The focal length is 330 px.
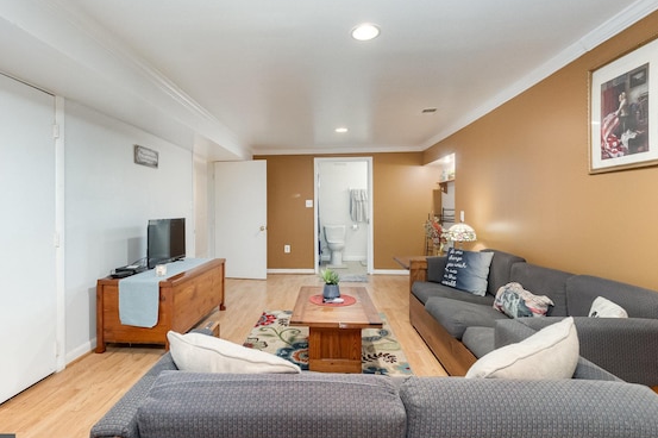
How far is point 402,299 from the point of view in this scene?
15.0 ft

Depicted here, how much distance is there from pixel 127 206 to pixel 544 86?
3.84m

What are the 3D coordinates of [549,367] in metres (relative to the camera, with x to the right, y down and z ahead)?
(0.68, 0.45, 1.08)

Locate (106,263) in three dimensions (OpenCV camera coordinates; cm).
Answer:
(-201, 40, 294)

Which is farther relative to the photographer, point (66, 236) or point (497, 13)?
point (66, 236)

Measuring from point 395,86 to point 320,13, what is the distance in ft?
4.31

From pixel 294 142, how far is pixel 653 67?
429 centimetres

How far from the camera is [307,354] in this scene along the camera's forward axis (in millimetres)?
2811

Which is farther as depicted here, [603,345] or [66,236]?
[66,236]

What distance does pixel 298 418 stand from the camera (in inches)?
31.2

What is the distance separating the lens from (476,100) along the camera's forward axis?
138 inches

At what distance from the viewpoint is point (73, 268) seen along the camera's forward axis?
2.56 metres

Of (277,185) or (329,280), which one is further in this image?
(277,185)

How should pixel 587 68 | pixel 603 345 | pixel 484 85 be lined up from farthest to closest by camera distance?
pixel 484 85, pixel 587 68, pixel 603 345

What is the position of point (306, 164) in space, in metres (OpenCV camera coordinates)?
(-0.43, -1.01, 6.12)

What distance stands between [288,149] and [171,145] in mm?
2345

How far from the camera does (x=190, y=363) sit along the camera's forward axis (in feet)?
3.53

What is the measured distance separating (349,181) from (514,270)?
5.17 meters

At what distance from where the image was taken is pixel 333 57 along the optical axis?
2.38 metres

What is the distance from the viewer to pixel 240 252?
18.4 feet

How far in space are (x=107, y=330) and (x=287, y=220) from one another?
3.73m

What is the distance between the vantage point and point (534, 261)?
9.53 feet

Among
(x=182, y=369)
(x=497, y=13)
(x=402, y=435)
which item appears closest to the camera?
(x=402, y=435)
